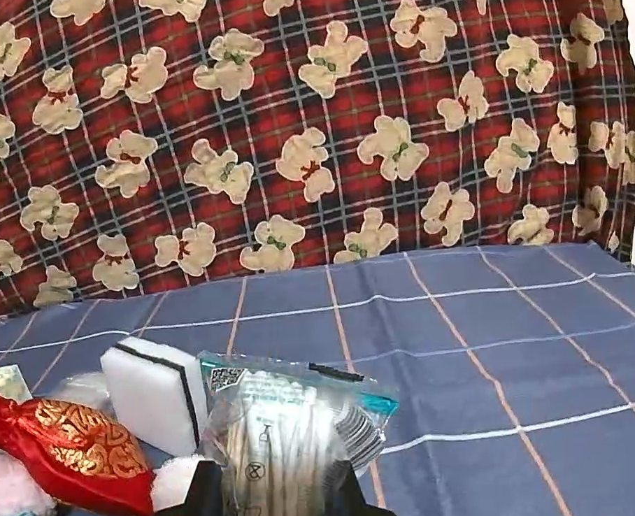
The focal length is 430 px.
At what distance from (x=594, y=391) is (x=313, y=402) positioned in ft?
0.72

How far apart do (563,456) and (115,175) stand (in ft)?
1.52

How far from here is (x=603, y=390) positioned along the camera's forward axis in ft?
0.75

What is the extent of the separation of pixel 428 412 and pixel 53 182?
43.3cm

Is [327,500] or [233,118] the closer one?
[327,500]

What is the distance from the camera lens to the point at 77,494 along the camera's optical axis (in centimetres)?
14.8

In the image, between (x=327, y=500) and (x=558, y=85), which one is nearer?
(x=327, y=500)

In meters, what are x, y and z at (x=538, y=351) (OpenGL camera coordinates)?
(0.164, -0.059, -0.280)

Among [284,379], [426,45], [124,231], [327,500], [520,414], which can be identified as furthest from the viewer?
[124,231]

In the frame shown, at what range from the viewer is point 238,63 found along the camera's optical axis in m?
0.40

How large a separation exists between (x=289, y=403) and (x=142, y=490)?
114mm

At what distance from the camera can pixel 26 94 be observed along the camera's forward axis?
0.36 metres

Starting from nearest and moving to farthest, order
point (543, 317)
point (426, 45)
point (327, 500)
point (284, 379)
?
1. point (327, 500)
2. point (284, 379)
3. point (543, 317)
4. point (426, 45)

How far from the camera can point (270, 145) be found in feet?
1.45

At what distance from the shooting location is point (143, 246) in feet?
1.51

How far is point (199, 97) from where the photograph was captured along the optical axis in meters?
0.41

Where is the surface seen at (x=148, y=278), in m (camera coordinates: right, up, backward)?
(-0.197, -0.019, -0.478)

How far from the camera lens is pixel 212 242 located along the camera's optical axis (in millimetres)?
472

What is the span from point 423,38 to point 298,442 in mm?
437

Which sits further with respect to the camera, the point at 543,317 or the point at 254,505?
the point at 543,317

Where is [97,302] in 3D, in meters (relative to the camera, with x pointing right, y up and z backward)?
(-0.256, -0.043, -0.455)

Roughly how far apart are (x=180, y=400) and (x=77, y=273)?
13.36 inches

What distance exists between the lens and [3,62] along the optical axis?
344mm
